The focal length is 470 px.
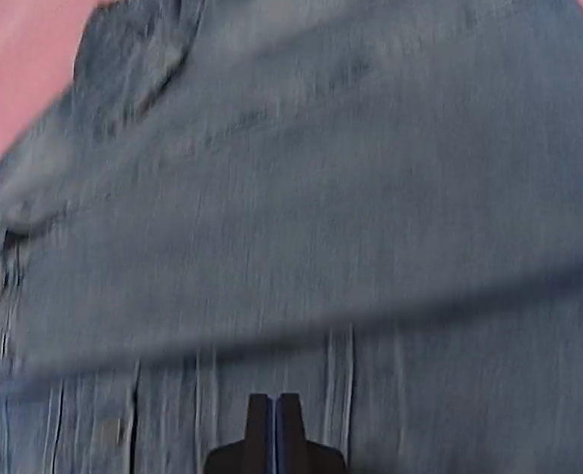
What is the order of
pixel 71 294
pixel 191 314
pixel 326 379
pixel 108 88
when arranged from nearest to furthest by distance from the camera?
1. pixel 326 379
2. pixel 191 314
3. pixel 71 294
4. pixel 108 88

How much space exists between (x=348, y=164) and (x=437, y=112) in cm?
4.9

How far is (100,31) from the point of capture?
36.5cm

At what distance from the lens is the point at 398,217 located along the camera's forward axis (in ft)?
0.63

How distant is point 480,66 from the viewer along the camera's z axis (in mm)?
197

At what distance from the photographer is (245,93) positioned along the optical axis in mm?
267

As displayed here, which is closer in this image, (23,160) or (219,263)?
(219,263)

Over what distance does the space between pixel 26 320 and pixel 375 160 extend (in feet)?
0.82

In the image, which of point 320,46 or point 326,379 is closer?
point 326,379

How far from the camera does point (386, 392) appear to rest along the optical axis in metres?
0.17

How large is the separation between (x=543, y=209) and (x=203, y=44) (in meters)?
0.25

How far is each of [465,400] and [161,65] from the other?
0.29 metres

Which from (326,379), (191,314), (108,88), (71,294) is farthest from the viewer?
(108,88)

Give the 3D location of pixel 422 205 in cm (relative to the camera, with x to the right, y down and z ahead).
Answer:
(5.5, -1.4, 18.8)

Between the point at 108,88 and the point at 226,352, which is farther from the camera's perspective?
the point at 108,88

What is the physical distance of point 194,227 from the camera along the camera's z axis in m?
0.24

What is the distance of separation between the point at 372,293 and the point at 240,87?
0.514ft

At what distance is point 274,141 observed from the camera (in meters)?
0.24

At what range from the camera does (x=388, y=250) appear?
187 millimetres

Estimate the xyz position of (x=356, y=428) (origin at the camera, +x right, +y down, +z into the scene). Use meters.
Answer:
(0.025, 0.072, 0.164)

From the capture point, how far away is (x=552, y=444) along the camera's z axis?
0.430ft

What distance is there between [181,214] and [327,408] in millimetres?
134

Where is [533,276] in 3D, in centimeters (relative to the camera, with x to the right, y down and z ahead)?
(9.1, 1.3, 15.6)
